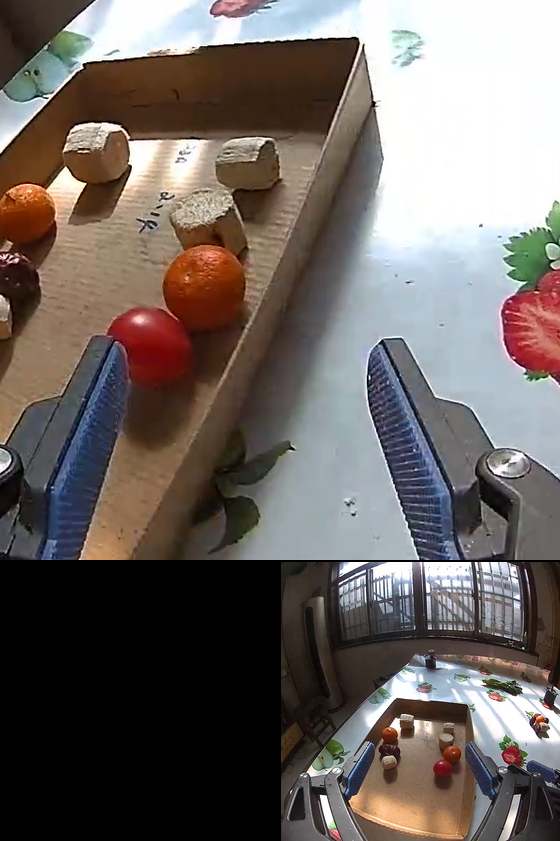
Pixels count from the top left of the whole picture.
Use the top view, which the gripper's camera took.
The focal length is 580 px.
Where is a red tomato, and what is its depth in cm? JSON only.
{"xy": [152, 345], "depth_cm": 20.6}
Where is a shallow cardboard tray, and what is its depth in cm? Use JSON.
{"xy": [348, 124], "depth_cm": 26.3}
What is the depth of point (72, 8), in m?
1.857
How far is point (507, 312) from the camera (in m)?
0.192
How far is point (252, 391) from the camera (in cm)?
20.6
